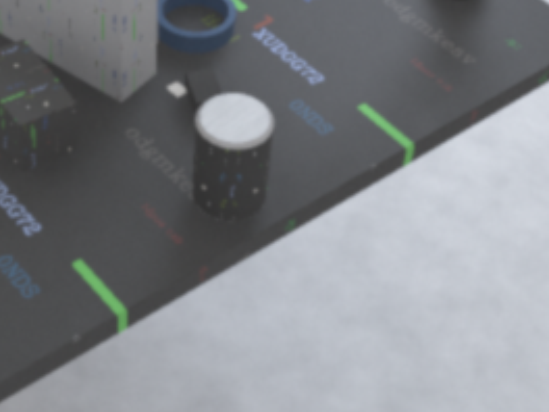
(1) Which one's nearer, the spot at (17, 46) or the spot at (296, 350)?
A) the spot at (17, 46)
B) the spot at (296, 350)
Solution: A) the spot at (17, 46)
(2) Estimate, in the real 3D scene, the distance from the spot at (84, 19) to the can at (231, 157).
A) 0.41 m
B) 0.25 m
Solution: B) 0.25 m
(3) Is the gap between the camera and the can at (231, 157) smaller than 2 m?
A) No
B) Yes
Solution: B) Yes
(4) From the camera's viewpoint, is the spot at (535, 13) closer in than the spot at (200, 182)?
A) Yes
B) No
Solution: B) No
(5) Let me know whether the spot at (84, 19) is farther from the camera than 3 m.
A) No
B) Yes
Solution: A) No
